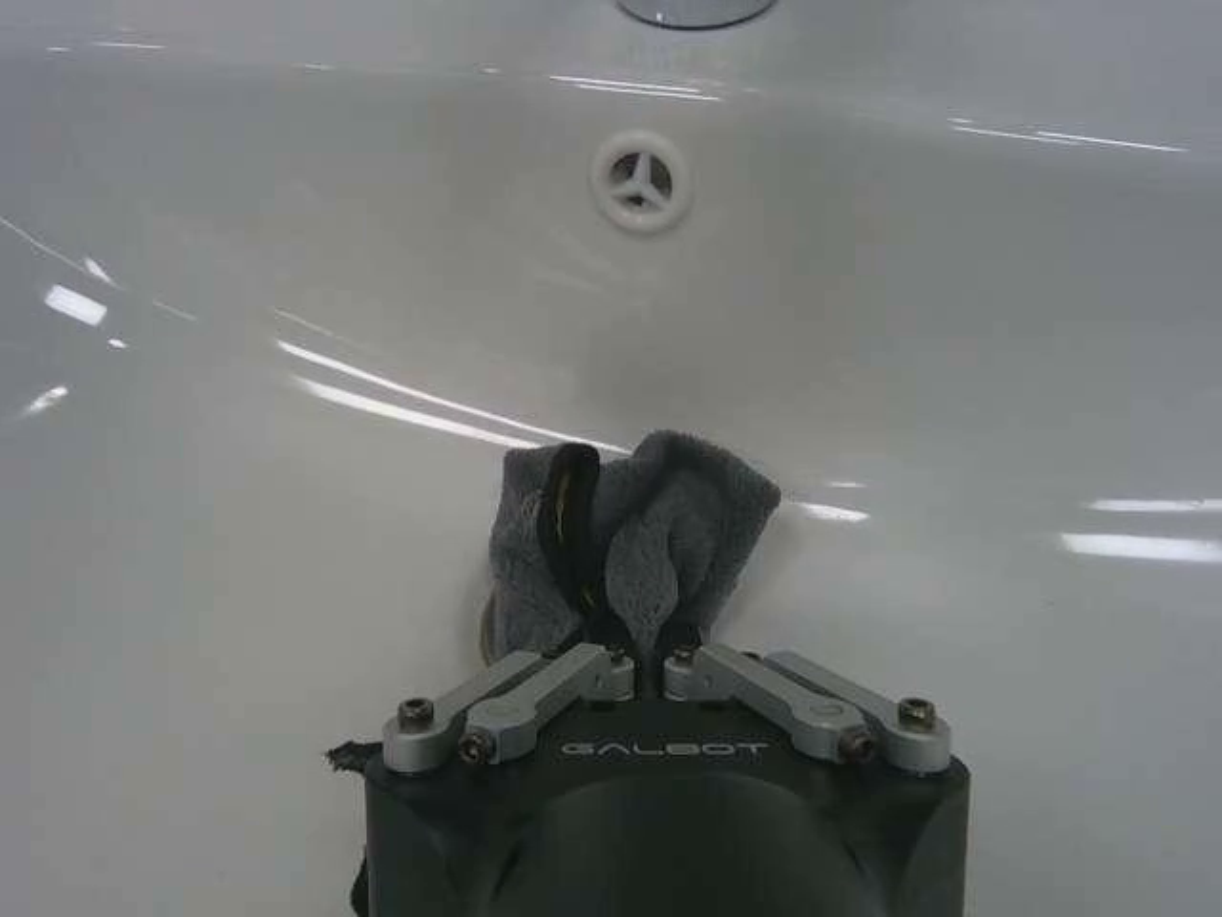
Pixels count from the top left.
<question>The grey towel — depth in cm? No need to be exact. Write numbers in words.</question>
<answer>eighteen centimetres</answer>
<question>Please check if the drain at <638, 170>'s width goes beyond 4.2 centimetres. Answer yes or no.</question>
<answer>no</answer>
